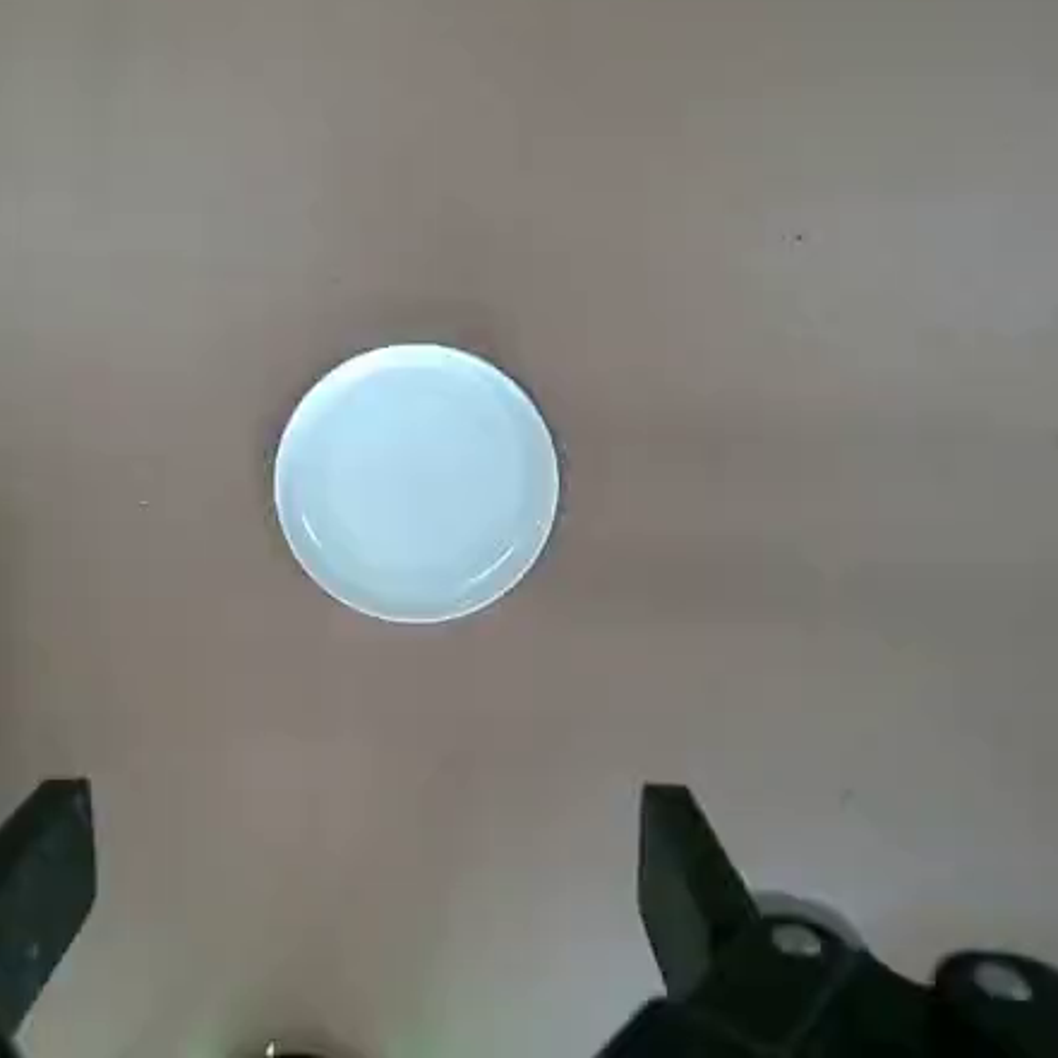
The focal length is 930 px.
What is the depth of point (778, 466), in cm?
62.7
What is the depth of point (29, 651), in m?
0.657
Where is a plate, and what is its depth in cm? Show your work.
Pixel: (413, 469)
Endpoints: (274, 484), (557, 484)
Size in pixels = 557 - 274 = 283 px
Actual size: about 18.6 cm
Distance = focal length * actual size / size in pixels = 930 * 18.6 / 283 = 61.1 cm
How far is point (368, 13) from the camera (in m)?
0.572
